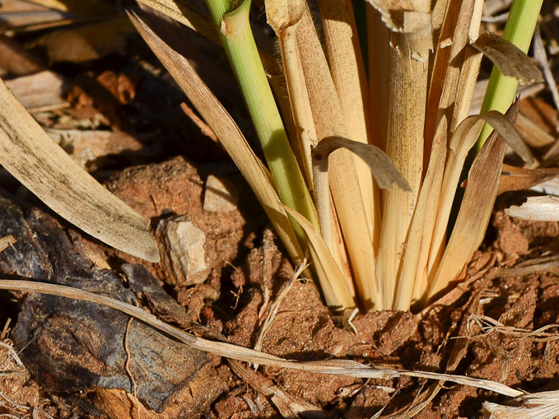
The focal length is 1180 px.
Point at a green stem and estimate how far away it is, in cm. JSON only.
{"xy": [250, 78], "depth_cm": 21.2}
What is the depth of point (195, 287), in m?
0.256
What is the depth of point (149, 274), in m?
0.251
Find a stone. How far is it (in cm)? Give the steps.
Position in the image: (184, 250)
Opposite edges: (173, 216), (195, 283)
Size in the image = √((195 - 173)² + (283 - 216)²) = 71 px
True size ≈ 1.5 cm
Depth = focal length × true size / size in the image = 1180 × 1.5 / 71 = 24.9 cm
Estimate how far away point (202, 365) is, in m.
0.237
